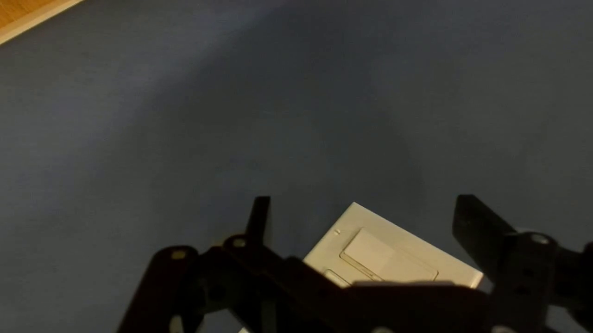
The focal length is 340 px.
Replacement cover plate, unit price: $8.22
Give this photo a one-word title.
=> Switches
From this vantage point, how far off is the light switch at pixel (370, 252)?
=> As far as I can tell, the light switch at pixel (370, 252) is 26.4 cm from the camera.
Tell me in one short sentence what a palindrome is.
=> A palindrome is a word or phrase that reads the same forwards and backwards.
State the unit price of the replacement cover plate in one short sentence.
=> The replacement cover plate costs $8.22.
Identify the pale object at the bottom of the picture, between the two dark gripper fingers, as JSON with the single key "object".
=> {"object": "light switch panel"}
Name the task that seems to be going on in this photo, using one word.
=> Switching
